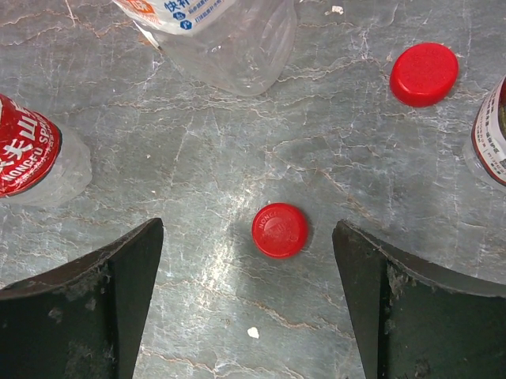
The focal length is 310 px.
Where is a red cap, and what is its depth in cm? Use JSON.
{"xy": [278, 229], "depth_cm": 17.4}
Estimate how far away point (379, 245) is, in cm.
10.8
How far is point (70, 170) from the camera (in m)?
0.214
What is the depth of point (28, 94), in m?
0.261
